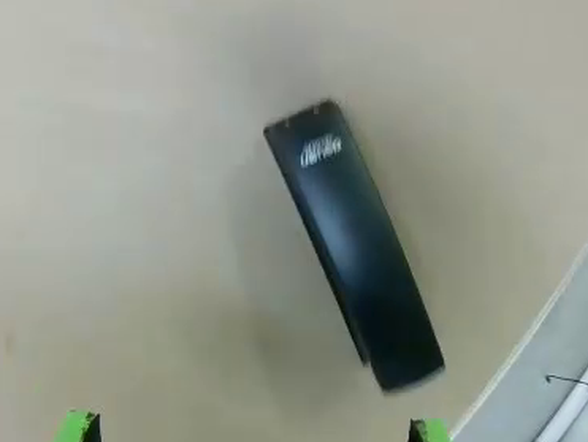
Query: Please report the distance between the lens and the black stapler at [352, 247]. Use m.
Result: About 0.21 m.
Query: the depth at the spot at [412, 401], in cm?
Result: 26 cm or so.
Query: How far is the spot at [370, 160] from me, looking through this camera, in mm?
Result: It's roughly 240 mm from the lens.
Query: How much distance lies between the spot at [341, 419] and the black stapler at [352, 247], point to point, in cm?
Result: Roughly 10 cm.
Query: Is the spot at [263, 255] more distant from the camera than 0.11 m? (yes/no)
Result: yes
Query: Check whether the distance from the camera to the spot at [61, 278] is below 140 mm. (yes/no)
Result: no
